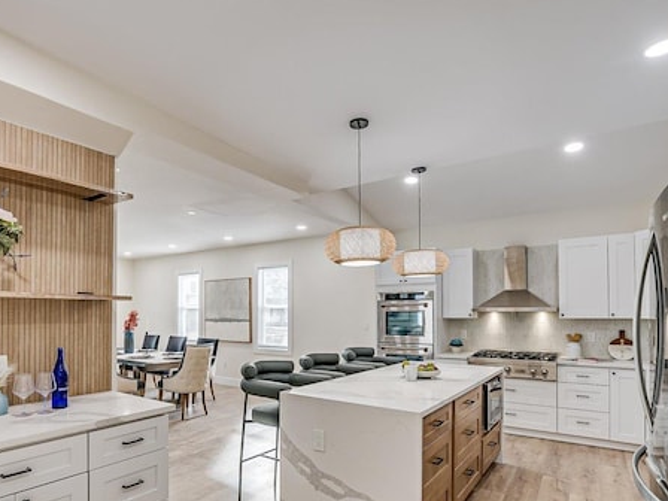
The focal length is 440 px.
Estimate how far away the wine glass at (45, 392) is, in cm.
221.9
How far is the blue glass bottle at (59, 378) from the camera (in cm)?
234.0
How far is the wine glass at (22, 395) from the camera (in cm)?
216.6
